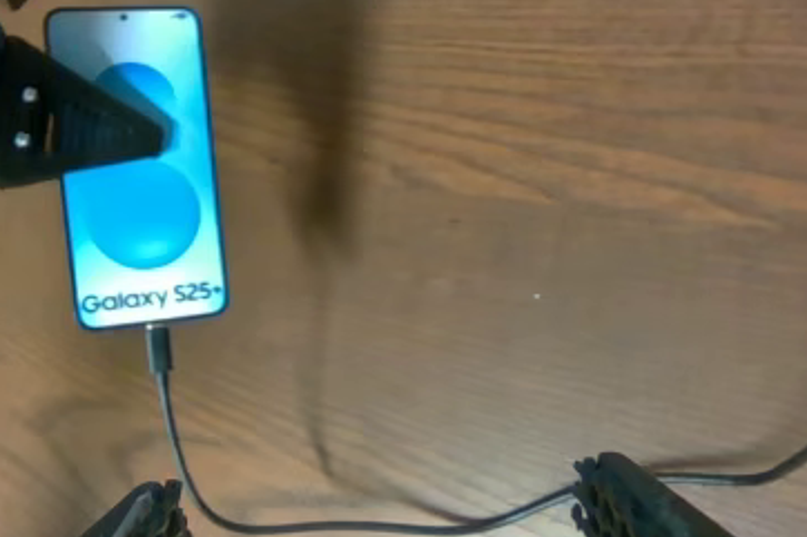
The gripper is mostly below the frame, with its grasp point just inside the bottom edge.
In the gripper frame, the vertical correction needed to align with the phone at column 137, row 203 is 49 millimetres down.
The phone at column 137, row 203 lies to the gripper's left.
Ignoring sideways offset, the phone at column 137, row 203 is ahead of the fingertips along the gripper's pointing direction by 263 millimetres.
